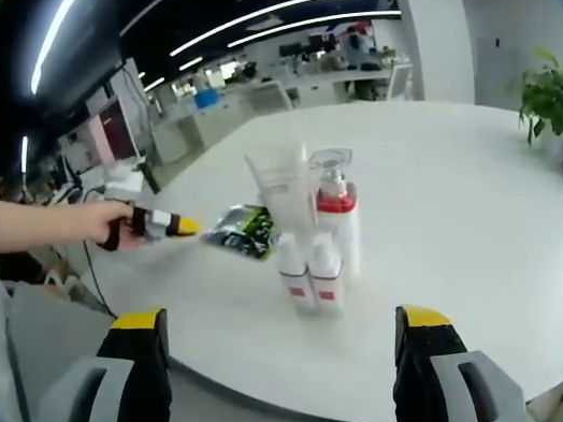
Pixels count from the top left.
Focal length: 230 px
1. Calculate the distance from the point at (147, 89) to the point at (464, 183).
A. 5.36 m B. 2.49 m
A
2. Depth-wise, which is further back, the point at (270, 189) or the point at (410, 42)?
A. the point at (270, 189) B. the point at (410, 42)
B
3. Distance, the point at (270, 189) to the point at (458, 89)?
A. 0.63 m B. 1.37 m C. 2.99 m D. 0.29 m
C
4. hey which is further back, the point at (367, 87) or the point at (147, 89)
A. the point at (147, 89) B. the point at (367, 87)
A
